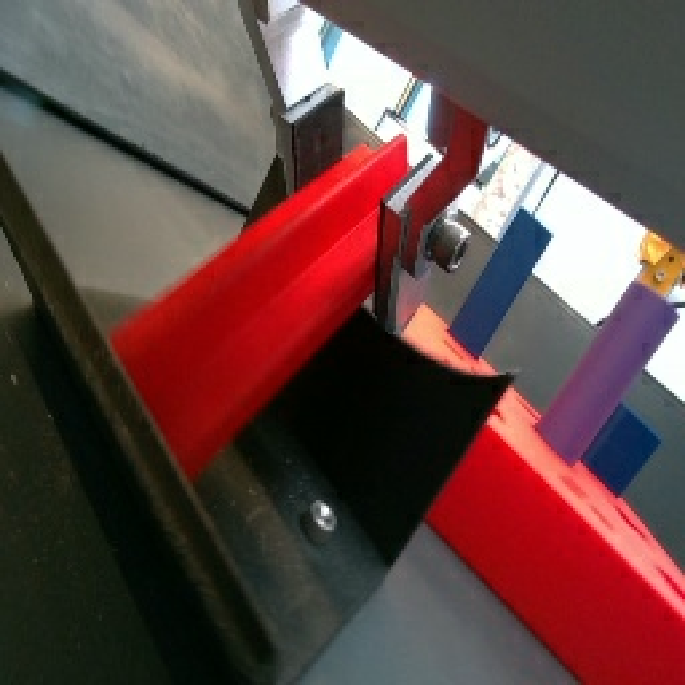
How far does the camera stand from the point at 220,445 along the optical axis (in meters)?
0.104

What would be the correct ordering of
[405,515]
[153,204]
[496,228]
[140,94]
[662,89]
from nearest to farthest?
[662,89], [405,515], [153,204], [140,94], [496,228]

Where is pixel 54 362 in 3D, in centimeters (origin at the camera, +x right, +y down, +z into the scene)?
(-8.3, 0.4, 12.2)

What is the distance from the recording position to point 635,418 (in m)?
0.341

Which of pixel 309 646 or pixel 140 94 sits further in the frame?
pixel 140 94

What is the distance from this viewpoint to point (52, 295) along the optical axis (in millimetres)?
85

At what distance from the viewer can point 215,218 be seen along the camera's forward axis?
344mm

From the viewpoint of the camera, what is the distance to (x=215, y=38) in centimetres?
40.4

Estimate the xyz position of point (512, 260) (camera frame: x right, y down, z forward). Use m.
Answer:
(0.148, -0.051, 0.347)

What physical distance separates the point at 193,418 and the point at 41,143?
0.663 ft

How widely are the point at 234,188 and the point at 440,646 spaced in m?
0.346

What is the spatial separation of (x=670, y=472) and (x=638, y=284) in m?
0.284

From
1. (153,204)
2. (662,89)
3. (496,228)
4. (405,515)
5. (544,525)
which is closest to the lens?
(662,89)

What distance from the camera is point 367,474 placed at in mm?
155

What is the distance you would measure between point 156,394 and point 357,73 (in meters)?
3.325

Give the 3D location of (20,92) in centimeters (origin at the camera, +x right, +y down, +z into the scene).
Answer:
(-19.1, -11.4, 25.1)

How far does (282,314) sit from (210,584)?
56 mm

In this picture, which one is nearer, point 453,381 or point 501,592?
point 453,381

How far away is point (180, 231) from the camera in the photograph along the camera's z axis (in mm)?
271

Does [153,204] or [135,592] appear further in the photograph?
[153,204]

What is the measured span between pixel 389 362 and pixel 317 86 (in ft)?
0.243

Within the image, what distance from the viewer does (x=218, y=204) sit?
15.05 inches

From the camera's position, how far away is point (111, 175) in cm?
25.8
